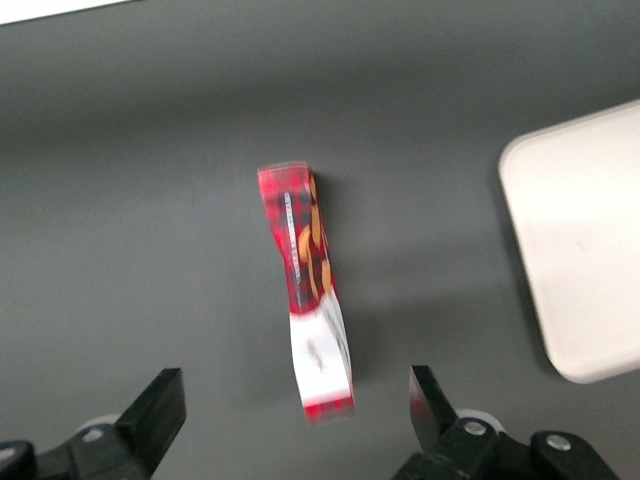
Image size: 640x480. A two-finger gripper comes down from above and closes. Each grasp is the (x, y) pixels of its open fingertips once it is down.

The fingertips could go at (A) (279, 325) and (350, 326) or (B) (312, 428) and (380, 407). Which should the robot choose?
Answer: A

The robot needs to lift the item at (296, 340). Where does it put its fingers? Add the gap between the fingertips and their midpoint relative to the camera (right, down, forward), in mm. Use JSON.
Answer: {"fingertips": [[267, 309], [346, 291]], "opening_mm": 71, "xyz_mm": [-14, 48, 338]}

